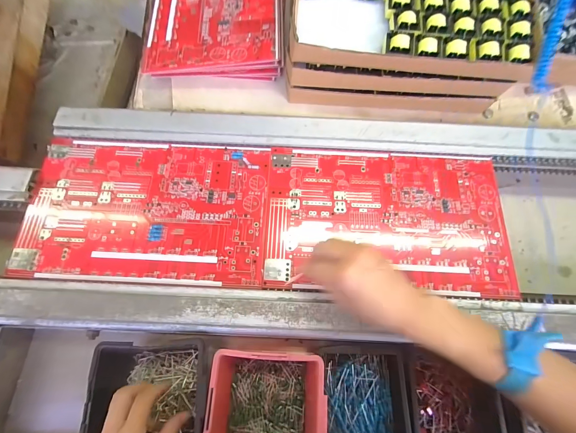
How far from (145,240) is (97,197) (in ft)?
0.310

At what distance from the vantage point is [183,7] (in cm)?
43.5

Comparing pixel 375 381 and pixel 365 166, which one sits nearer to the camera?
pixel 375 381

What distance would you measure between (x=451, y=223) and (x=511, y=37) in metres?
0.239

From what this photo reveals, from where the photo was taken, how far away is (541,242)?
1.531 ft

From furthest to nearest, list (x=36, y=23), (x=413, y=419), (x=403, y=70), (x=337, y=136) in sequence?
(x=36, y=23)
(x=337, y=136)
(x=403, y=70)
(x=413, y=419)

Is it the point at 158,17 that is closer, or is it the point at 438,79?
the point at 438,79

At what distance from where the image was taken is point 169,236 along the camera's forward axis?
364 mm

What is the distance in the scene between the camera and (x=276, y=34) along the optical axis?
1.306 ft

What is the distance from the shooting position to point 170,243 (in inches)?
14.23

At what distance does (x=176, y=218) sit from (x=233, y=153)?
12.1cm

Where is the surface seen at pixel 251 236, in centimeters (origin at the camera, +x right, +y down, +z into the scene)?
(-4.7, 2.7, 36.7)

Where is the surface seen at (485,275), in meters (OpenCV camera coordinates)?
(0.249, 0.075, 0.355)

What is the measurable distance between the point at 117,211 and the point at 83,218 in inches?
1.69

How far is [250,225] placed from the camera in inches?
14.63

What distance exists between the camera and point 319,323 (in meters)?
0.321

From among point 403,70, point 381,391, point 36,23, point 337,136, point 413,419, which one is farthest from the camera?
point 36,23

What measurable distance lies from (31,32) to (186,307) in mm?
511

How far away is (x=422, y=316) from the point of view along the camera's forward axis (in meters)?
0.252

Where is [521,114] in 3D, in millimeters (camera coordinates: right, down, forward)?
(372, -163, 448)

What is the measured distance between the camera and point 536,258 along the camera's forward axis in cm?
46.5

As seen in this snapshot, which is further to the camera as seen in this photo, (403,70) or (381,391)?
(403,70)

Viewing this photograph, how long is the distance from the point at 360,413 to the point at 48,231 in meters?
0.443
